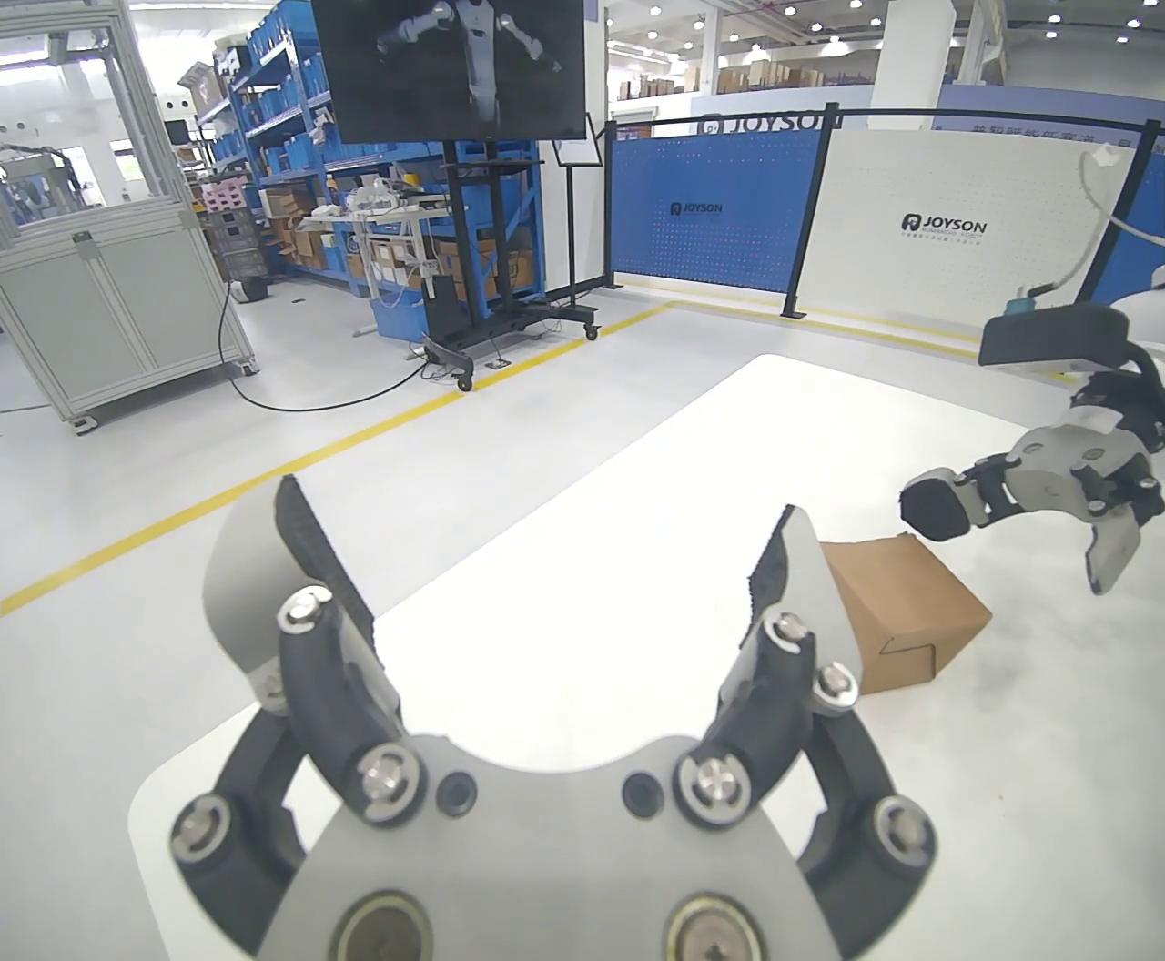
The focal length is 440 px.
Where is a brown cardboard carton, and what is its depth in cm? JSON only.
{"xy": [912, 615], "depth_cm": 26.2}
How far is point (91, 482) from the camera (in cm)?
161.4
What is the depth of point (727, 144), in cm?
264.3
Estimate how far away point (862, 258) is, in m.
2.484
